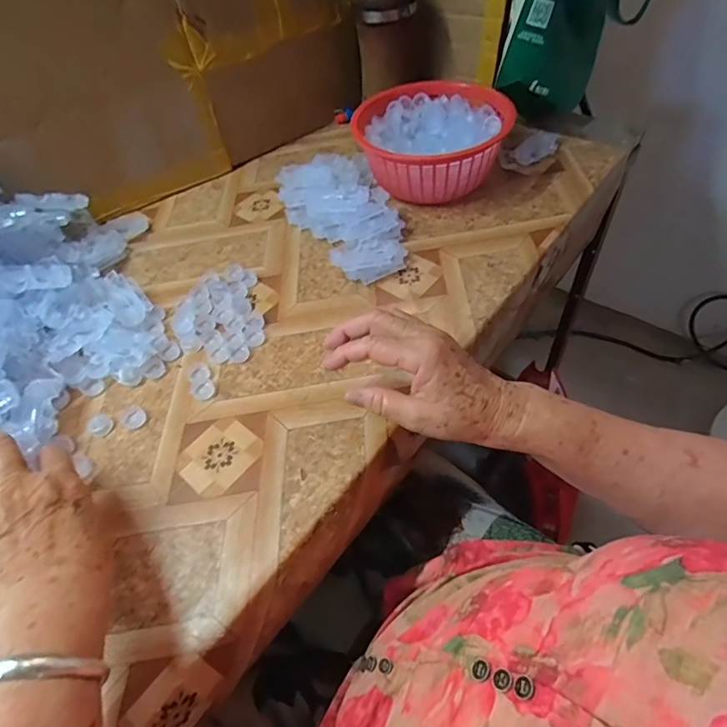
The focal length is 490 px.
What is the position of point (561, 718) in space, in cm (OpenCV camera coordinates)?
(9.4, 16.9, 23.3)

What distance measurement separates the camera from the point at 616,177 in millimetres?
700

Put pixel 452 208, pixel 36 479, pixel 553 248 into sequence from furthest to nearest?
pixel 452 208 > pixel 553 248 > pixel 36 479

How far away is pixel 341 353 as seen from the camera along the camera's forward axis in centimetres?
36.9

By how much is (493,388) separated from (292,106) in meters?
0.577

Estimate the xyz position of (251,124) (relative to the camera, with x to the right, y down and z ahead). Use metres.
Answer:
(-0.159, -0.339, 0.694)

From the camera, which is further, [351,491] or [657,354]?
[657,354]

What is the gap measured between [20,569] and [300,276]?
14.36 inches

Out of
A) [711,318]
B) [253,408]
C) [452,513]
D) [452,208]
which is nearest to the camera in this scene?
[253,408]

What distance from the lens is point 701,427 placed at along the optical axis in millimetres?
1322

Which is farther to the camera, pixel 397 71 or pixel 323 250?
pixel 397 71

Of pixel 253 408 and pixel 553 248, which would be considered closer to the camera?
pixel 253 408

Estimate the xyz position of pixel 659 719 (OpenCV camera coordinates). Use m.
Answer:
(0.124, 0.149, 0.204)

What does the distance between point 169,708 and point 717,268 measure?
1.564m

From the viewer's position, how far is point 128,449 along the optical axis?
0.419 metres

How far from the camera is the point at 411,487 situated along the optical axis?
1.600ft

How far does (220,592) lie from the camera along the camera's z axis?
13.25 inches

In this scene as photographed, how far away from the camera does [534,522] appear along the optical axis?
1.018 m

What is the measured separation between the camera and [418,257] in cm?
54.4

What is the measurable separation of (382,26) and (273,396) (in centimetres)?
51.7

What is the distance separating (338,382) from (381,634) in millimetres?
211

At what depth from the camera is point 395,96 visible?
2.142ft

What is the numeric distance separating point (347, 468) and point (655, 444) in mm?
226
